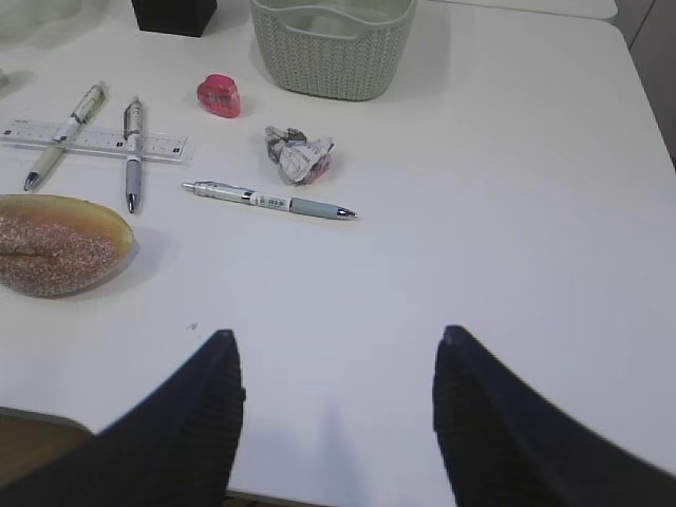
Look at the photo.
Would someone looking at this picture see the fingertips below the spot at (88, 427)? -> No.
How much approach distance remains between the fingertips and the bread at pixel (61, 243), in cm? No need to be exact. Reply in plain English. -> Along where the gripper points, the separation between its tips and the bread at pixel (61, 243) is 21 cm.
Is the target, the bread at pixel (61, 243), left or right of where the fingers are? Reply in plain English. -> With respect to the fingers, the bread at pixel (61, 243) is located on the left.
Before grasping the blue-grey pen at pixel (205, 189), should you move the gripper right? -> No
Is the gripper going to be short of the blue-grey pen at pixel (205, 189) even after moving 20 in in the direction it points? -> No
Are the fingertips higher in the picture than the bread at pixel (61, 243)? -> No.
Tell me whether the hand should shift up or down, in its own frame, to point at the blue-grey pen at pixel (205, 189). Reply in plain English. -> To aim directly at the blue-grey pen at pixel (205, 189), the end effector must shift, in its own frame, down.
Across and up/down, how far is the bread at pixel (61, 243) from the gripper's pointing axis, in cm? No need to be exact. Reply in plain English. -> The alignment correction needed for the bread at pixel (61, 243) in the gripper frame is 17 cm to the left and 7 cm down.
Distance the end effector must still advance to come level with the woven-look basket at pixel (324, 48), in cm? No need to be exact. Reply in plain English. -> Measured along the approach axis, the fingertips are short of the woven-look basket at pixel (324, 48) by 40 cm.
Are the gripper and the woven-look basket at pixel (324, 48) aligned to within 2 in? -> Yes
